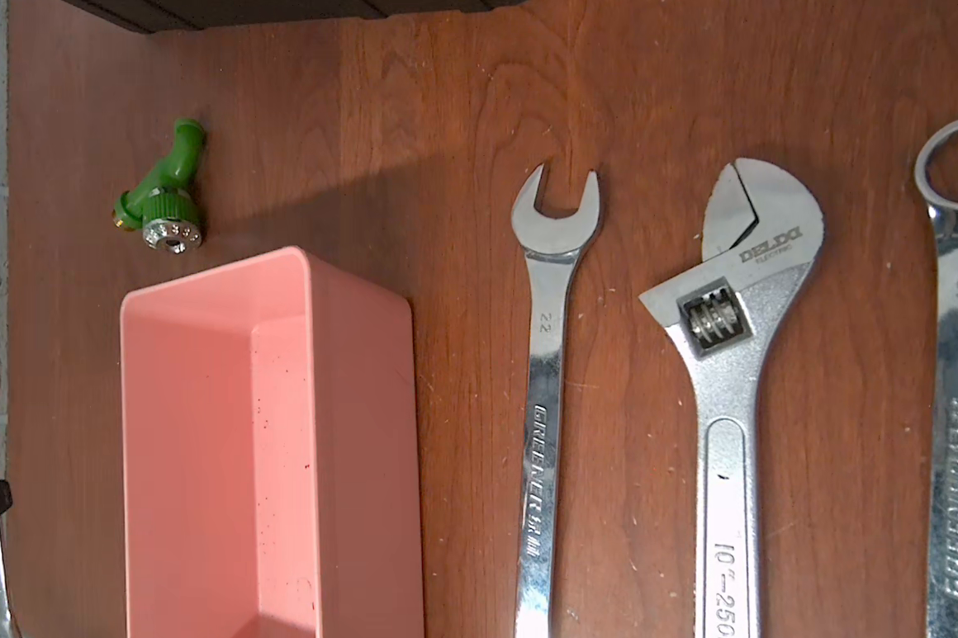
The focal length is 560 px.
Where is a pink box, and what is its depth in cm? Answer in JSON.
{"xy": [265, 349], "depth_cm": 36.7}
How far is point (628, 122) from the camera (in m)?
0.237
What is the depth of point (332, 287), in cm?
24.4
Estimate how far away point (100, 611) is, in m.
0.499
